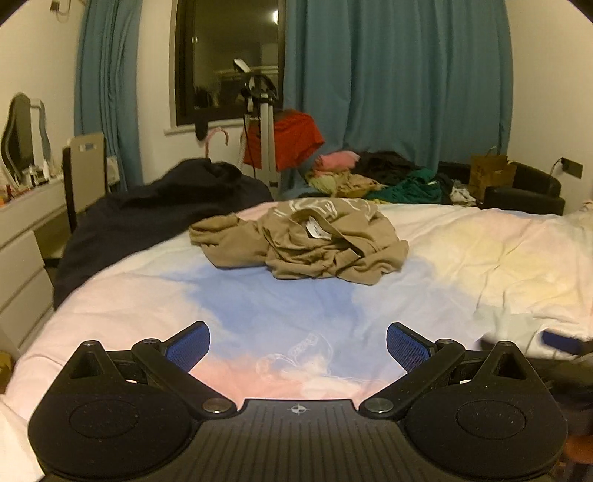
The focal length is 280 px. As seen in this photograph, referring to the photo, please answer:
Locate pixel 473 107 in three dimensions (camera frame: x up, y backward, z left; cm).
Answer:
(101.3, -138.4, -119.7)

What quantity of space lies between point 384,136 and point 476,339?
1.48 m

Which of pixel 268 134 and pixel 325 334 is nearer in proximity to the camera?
pixel 325 334

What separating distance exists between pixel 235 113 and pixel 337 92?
0.63 m

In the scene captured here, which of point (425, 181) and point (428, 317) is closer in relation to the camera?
point (428, 317)

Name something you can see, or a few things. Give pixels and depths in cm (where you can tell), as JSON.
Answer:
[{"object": "dark blanket", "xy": [148, 219], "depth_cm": 47.1}, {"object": "pastel bedcover", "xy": [259, 307], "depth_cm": 35.2}, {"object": "dark armchair", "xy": [526, 189]}, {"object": "tripod", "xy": [265, 122], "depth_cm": 102.2}, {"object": "red cloth", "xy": [292, 136], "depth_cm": 120.2}, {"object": "crumpled tan garment", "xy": [307, 241], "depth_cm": 41.9}]

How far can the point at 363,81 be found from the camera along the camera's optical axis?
1322mm

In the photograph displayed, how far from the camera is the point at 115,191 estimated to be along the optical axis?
1.49 meters

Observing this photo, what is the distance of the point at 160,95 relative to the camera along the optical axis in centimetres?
138.1

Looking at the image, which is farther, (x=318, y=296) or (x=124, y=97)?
(x=124, y=97)

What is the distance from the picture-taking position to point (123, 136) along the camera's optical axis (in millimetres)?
1392

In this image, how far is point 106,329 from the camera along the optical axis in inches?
11.31

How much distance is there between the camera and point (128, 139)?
141.5 cm

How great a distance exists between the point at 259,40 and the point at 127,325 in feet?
5.90

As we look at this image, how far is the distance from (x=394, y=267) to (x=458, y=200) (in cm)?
111.5

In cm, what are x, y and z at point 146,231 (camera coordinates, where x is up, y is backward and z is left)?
(4.8, -46.2, 28.3)

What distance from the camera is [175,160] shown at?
5.169ft

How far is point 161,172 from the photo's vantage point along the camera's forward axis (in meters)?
1.60
